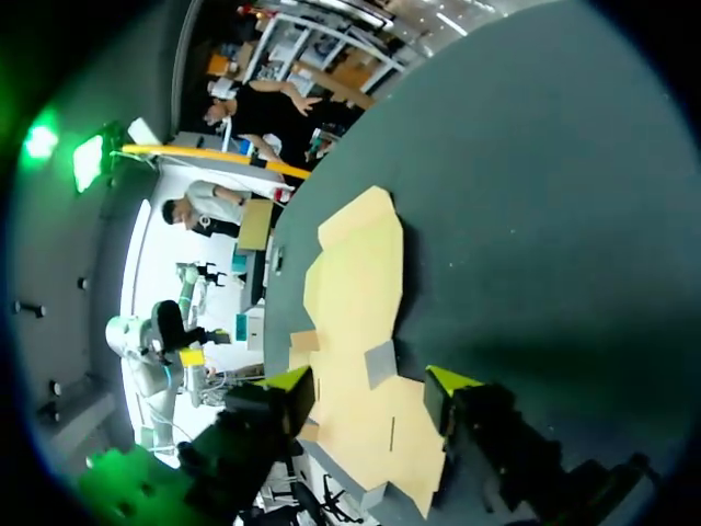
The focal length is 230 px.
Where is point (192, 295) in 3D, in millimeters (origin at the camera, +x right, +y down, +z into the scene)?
(-1104, 87, 1149)

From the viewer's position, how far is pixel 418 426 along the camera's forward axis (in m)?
0.181

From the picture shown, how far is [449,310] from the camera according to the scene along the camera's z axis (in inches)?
7.15

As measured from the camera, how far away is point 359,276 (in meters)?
0.297

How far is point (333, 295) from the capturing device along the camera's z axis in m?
0.351

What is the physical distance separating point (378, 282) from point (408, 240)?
0.060 meters

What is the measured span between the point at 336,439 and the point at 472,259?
0.322m

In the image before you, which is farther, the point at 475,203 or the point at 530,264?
the point at 475,203

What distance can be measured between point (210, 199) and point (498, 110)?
6.617 ft

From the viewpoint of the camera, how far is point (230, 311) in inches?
107.72

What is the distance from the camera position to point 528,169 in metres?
0.128

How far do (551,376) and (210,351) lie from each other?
3.466 metres

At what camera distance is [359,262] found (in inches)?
11.86

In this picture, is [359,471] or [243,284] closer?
[359,471]

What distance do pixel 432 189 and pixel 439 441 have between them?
0.783 ft

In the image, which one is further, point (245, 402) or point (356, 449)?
point (356, 449)

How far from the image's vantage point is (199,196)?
1443 mm

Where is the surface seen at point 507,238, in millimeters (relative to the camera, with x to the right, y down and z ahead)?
(104, -32, 144)

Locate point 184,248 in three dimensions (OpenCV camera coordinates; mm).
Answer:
(-2521, -463, 2425)

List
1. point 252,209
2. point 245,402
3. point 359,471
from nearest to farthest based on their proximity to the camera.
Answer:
point 245,402, point 359,471, point 252,209

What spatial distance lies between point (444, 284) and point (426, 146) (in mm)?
160

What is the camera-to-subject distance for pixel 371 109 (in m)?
0.346

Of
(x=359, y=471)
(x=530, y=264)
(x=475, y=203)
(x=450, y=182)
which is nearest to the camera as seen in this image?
(x=530, y=264)
